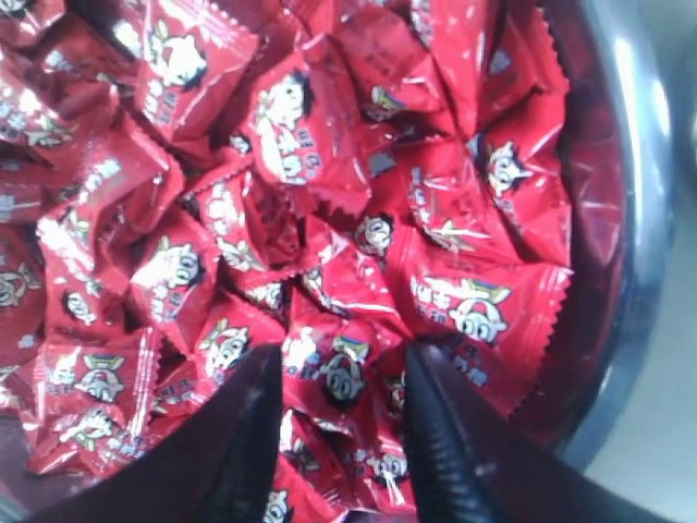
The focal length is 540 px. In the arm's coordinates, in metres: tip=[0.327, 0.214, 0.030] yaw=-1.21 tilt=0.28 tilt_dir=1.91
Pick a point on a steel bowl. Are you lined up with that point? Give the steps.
Steel bowl: at (637, 218)
Spot straight below the gripper: (351, 365)
Gap right in the image ≈ 0.054 m
Gap up in the image ≈ 0.041 m
Image right, in the arm's axes = (cos(yaw), sin(yaw)) = (cos(-1.21), sin(-1.21)) = (0.353, -0.936)
Image up, in the arm's axes = (-sin(yaw), cos(yaw)) = (0.936, 0.353)
Move = gap right × image right + gap up × image up = 0.054 × (0.353, -0.936) + 0.041 × (0.936, 0.353) = (0.057, -0.036) m
Goal = tip + move = (0.327, 0.214) + (0.057, -0.036) = (0.384, 0.178) m
Length of the move = √(0.057² + (-0.036)²) = 0.067 m
Lined up (within 0.02 m)? 0.067 ≥ 0.02, so no
